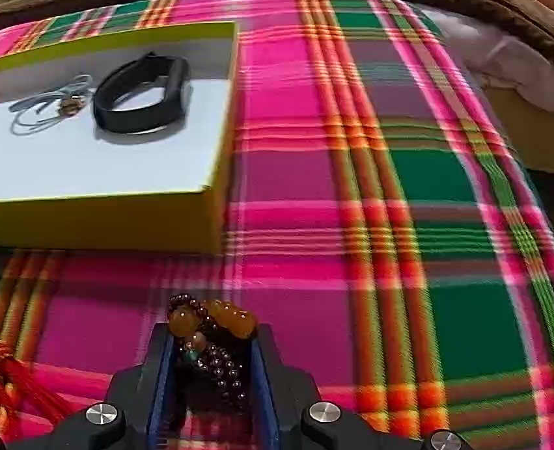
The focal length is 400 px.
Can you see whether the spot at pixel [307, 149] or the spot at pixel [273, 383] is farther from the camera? The spot at pixel [307, 149].
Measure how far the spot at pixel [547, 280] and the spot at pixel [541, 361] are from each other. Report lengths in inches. About 1.5 inches.
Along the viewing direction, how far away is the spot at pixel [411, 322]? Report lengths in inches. About 5.2 inches.
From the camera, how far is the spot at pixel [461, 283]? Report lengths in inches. About 5.6 inches.
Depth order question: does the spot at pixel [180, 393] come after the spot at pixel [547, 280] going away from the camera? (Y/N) N.
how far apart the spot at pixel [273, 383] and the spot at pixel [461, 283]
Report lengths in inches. About 3.6 inches.
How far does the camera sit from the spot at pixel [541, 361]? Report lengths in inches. About 4.7 inches.
